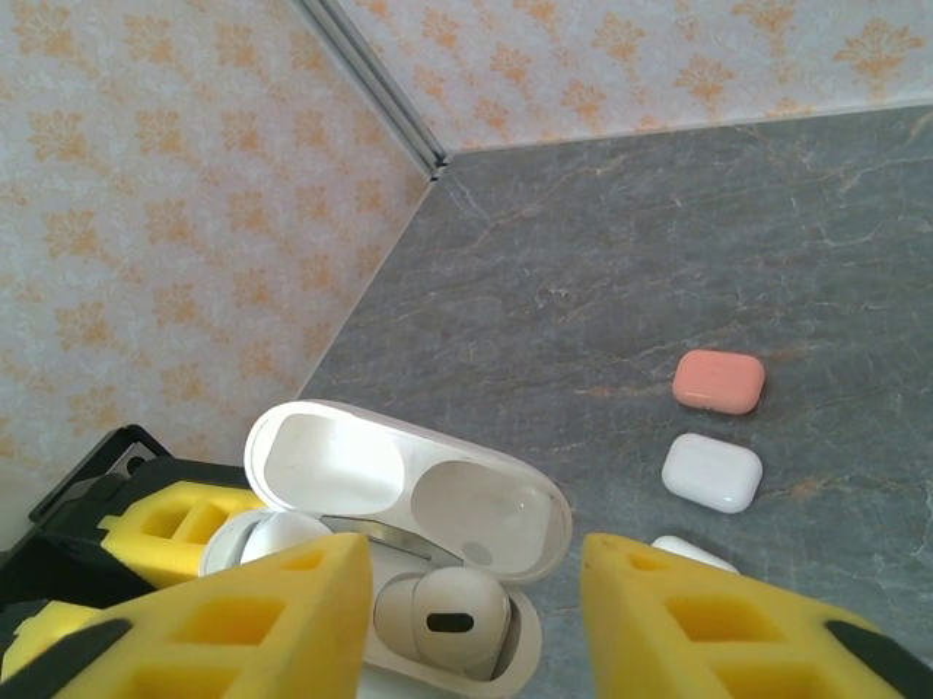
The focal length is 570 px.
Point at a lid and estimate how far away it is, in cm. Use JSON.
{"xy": [322, 457], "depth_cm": 10.4}
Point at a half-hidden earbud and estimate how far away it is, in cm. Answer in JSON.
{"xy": [445, 619], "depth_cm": 9.0}
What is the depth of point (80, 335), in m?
0.594
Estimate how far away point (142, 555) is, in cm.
12.3
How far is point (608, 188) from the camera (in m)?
0.607
